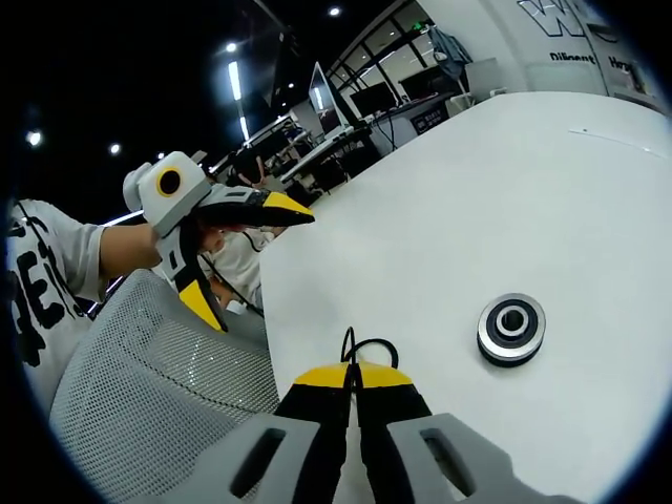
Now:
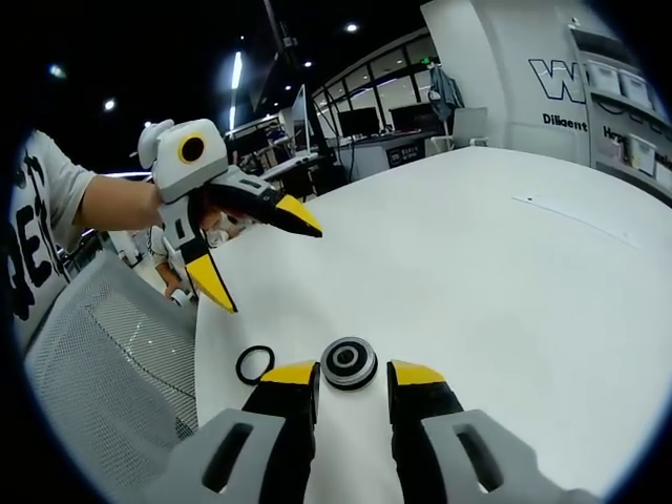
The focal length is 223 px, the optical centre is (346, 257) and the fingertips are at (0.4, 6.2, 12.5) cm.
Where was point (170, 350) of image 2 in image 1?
[233, 362]
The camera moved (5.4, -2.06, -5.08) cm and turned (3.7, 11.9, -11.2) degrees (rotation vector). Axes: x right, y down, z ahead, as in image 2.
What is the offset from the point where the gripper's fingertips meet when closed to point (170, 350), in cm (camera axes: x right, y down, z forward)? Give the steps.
In image 1: (233, 362)
Lens distortion: too large to triangulate
Estimated depth ≈ 19.9 cm
Right of the camera ≈ -22.4 cm
Down from the camera ≈ 11.8 cm
Offset = (right, down, depth) - fingertips = (-22.4, 11.8, 19.9) - (0.4, 6.2, 12.5) = (-22.8, 5.6, 7.4) cm
Between the fingers? no
